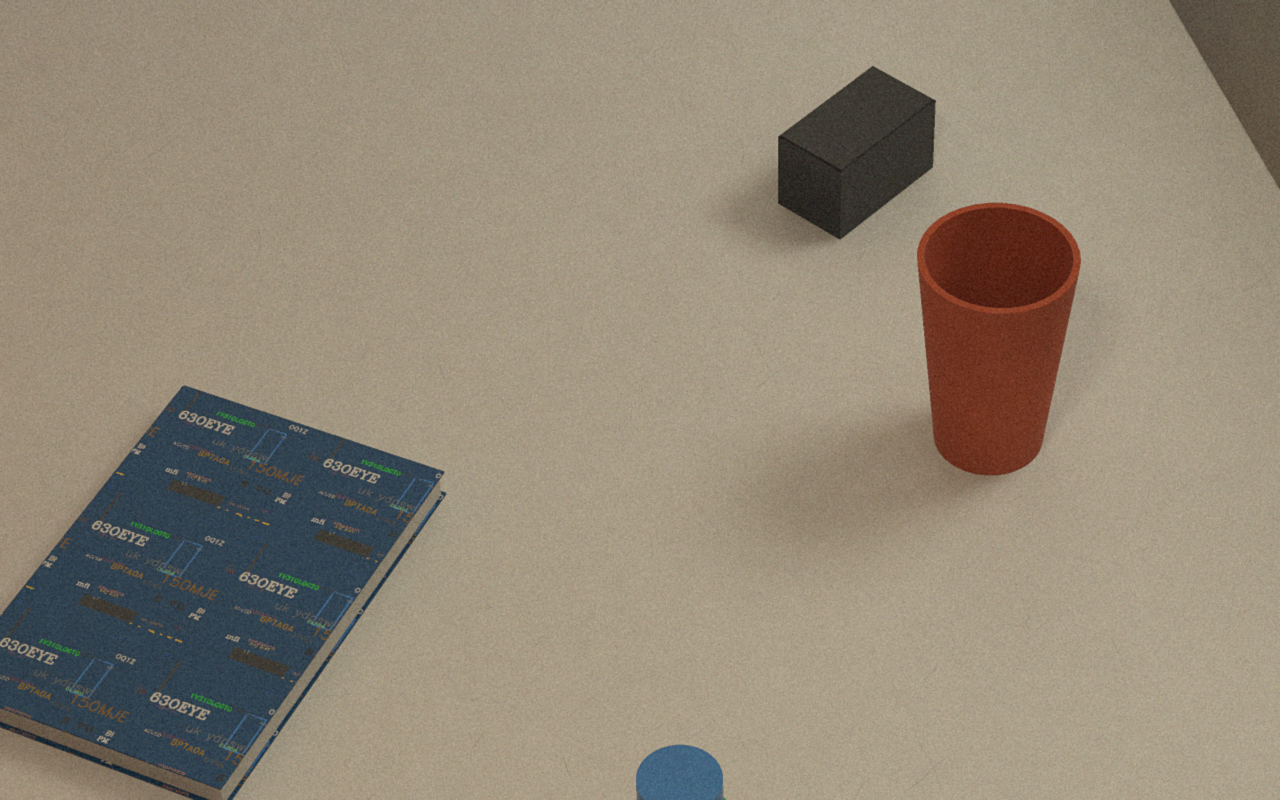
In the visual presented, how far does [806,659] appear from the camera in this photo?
1.41 m

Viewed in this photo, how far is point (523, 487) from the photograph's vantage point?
1.48 m

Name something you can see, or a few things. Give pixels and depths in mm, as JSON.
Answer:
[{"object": "cup", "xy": [994, 347], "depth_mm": 1419}]

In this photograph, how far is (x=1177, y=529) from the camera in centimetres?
145.7

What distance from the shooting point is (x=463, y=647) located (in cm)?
142.2

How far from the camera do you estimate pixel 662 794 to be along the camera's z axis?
122.5 cm

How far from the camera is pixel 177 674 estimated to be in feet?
4.59

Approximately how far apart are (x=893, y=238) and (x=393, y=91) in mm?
251

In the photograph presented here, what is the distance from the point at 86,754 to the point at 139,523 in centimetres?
11.1

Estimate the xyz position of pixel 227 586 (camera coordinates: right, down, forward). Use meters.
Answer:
(-0.164, 0.074, 1.430)

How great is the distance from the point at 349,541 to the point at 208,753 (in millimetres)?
119

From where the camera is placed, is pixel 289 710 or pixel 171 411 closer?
pixel 289 710

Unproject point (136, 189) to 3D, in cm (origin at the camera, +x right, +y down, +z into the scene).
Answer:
(-22.8, -9.5, 162.2)

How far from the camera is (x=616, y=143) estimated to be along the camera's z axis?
163.6 centimetres

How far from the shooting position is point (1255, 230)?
5.193ft

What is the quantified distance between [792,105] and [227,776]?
46.2 centimetres

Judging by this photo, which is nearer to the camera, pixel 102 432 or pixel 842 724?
pixel 842 724
